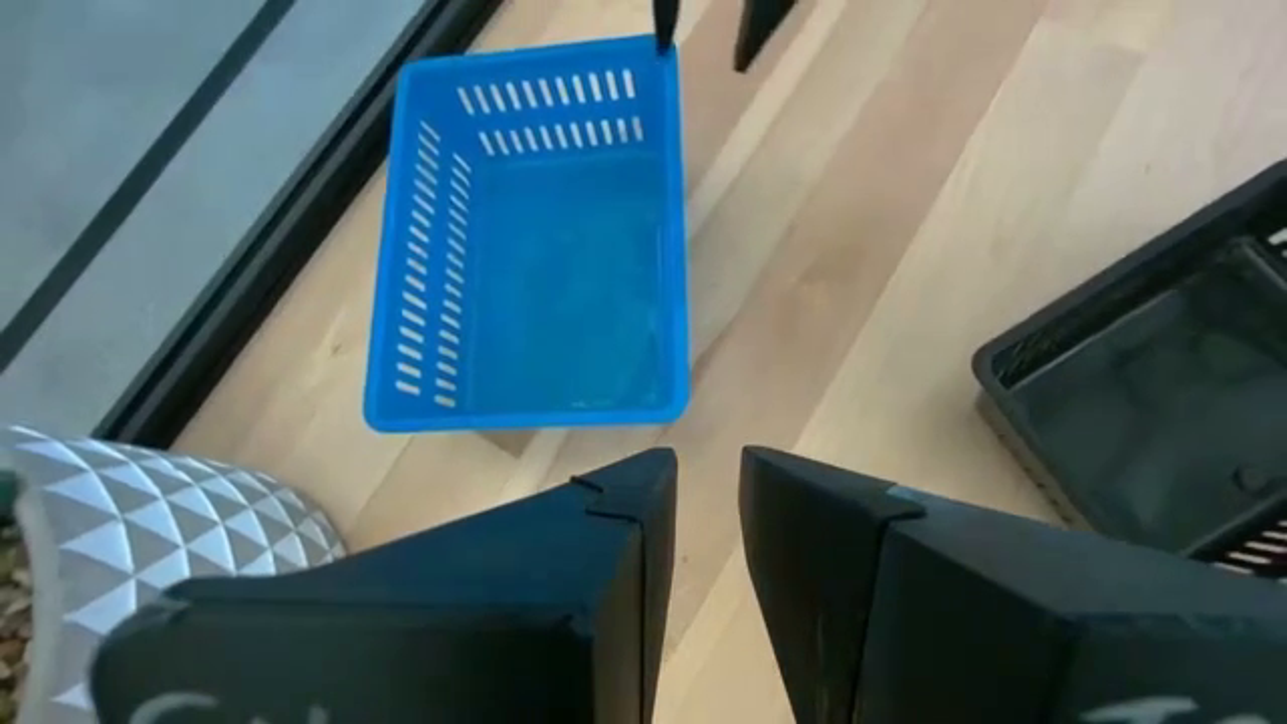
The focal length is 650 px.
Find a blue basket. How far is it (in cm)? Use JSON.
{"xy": [535, 240], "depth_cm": 29.7}
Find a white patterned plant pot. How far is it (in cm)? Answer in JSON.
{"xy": [139, 527], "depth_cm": 17.2}
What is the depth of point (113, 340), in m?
1.18
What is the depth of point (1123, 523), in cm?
22.9
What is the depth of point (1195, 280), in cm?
25.2
